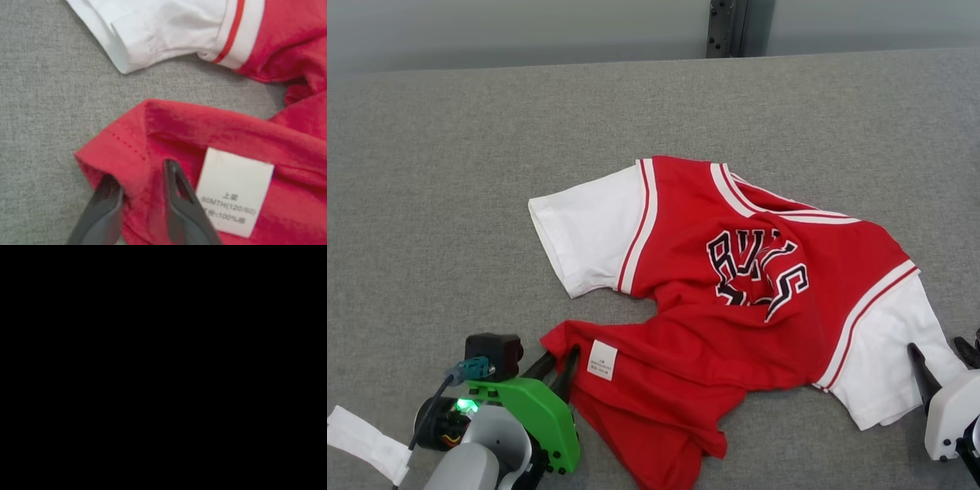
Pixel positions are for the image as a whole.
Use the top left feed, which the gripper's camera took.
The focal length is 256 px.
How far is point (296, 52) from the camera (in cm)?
12.3
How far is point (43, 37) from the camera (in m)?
0.121
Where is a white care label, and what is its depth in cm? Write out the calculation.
Pixel: (233, 191)
Edge pixels: (197, 184), (263, 202)
Apparent size = sqrt((263 - 197)^2 + (202 - 184)^2) = 68 px
Real size: about 2.7 cm
Distance from the camera = focal length * real size / apparent size = 256 * 2.7 / 68 = 10.2 cm
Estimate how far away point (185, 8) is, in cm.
11.5
